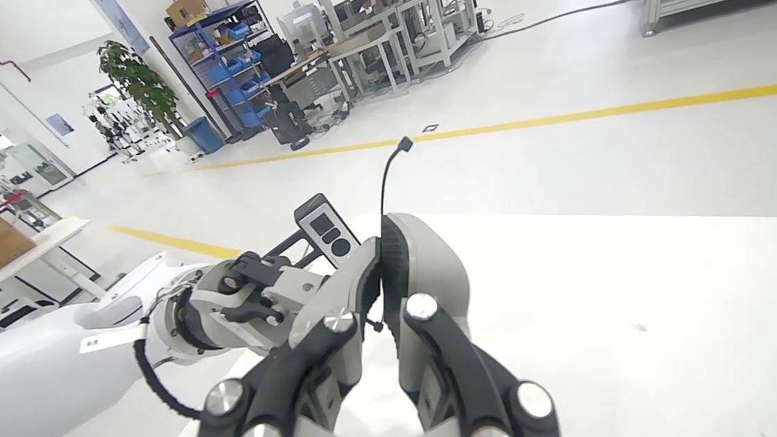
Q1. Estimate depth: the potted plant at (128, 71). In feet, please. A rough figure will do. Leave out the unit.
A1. 14

